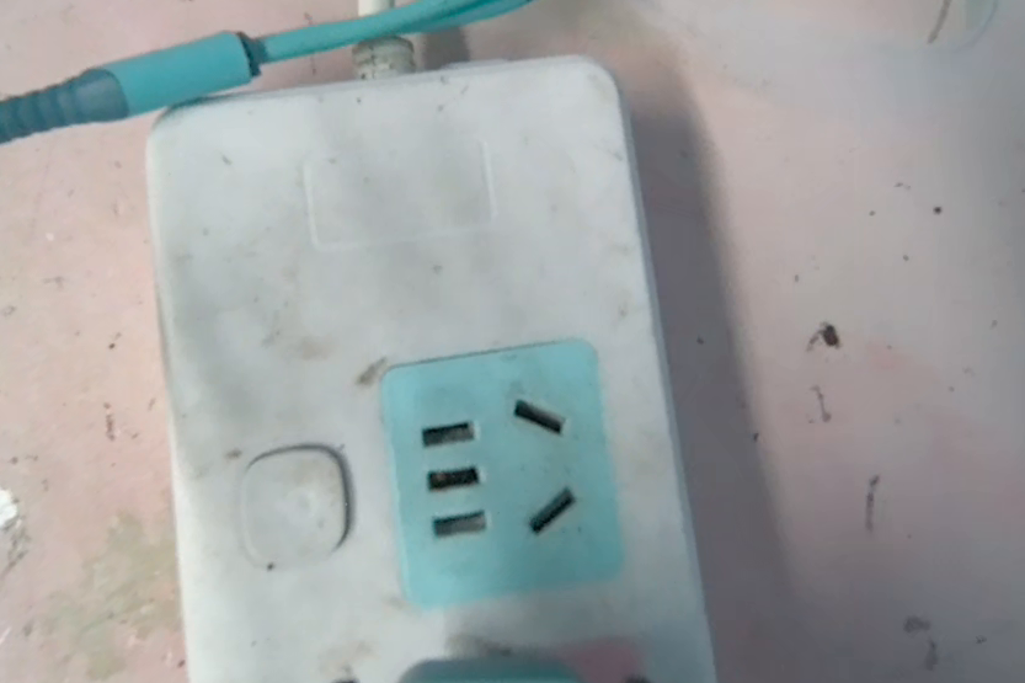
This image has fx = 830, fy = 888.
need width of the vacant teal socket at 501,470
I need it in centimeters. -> 3 centimeters.
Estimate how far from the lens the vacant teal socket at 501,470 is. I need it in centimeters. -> 12 centimeters.
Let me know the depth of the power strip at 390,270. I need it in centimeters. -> 13 centimeters.
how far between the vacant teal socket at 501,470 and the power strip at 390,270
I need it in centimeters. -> 3 centimeters.
